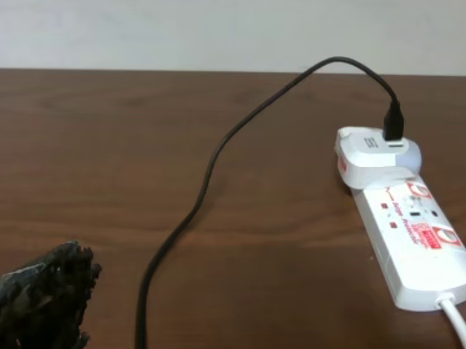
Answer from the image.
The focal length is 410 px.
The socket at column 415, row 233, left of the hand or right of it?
right

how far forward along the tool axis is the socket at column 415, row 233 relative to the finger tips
about 17 centimeters

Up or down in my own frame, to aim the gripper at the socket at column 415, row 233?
down

